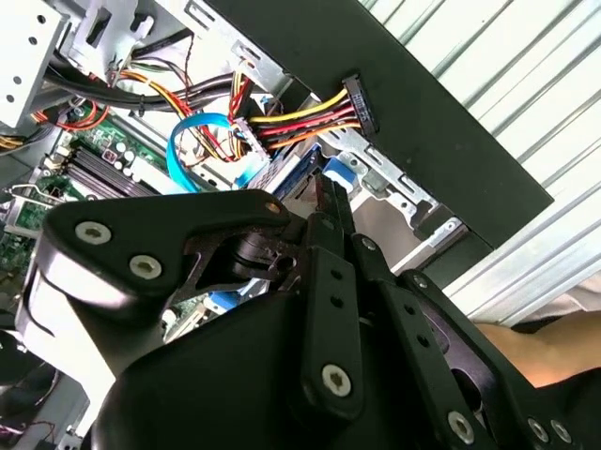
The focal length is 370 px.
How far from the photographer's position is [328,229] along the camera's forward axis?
0.12 metres

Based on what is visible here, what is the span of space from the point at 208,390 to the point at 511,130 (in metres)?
0.36

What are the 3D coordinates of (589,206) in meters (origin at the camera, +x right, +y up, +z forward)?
(0.291, 0.017, 0.368)

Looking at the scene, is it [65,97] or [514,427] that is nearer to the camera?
[514,427]

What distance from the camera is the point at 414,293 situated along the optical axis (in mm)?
117

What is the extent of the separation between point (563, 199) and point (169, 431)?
42.5 cm

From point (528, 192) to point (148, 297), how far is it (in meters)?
0.17

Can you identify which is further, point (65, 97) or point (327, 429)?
point (65, 97)

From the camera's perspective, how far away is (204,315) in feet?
1.38

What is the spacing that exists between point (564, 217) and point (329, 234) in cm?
36.8

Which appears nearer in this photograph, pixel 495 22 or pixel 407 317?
pixel 407 317

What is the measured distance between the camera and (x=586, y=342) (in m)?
0.42

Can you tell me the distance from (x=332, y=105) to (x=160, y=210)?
8.6cm

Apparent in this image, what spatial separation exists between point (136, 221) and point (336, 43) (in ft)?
0.34

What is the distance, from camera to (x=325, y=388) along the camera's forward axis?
6.2 centimetres

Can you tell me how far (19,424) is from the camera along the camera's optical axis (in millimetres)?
318

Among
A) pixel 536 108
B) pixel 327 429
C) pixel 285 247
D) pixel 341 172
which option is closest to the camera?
pixel 327 429

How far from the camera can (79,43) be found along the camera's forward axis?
24.7cm

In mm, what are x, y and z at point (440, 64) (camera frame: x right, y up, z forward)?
(119, 134, 311)

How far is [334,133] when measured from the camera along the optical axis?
0.544 ft

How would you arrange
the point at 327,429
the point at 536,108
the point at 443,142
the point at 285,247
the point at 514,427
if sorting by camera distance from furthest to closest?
the point at 536,108, the point at 443,142, the point at 285,247, the point at 514,427, the point at 327,429

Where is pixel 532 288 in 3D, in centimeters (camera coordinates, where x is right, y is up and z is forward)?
(26.7, -7.5, 42.1)

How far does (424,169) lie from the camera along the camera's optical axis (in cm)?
16.8
